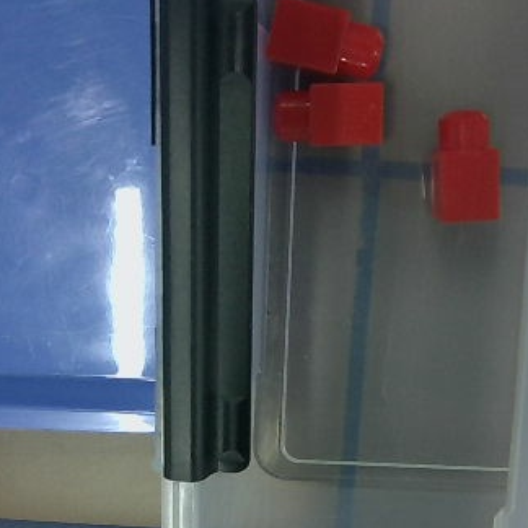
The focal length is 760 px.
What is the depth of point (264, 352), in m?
0.45
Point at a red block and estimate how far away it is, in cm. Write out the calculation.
Pixel: (313, 36)
Edges: (272, 27), (382, 51)
Size in the image = sqrt((382 - 272)^2 + (51 - 27)^2) = 113 px
True size: about 5.8 cm
Distance from the camera = focal length * true size / size in the image = 760 * 5.8 / 113 = 39.0 cm
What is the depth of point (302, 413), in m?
0.46
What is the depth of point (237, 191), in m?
0.27
